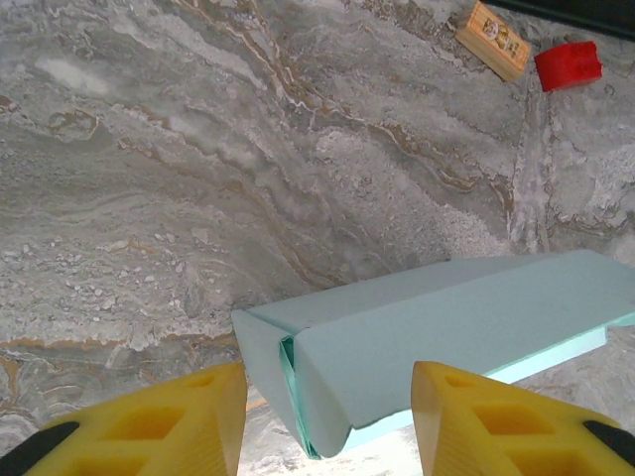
The camera's distance to the red block located at 569,63 comes out to 318 millimeters.
The small wooden block located at 493,39 lies at roughly 294 millimeters from the camera.
Relative to the point at 595,257, the point at 225,353 is further back by 39 millimeters.
Between the point at 0,236 and the point at 241,146, the one more in the foreground is the point at 0,236.
The actual distance between the red block located at 569,63 and the point at 225,353 is close to 346 millimeters.
The range from the camera to the point at 410,147 is 274 millimeters.
Measured from the camera, the point at 529,48 is 308 millimeters away.
A straight line from the small wooden block located at 493,39 to the point at 410,147 would be 113 millimeters long.
